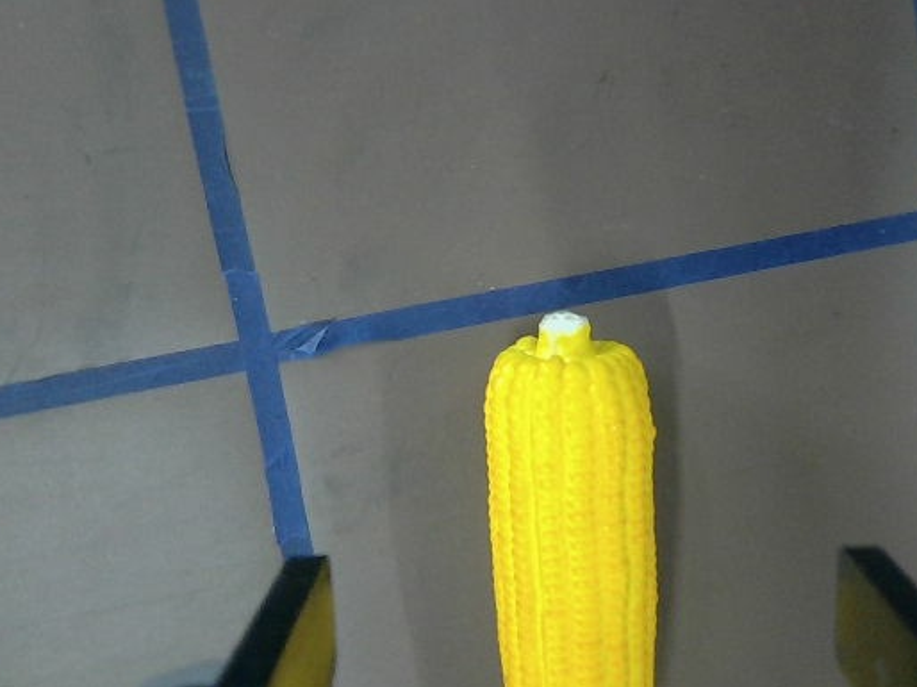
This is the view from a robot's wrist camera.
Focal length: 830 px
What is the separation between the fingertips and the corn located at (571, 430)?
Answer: Close to 6.9 centimeters.
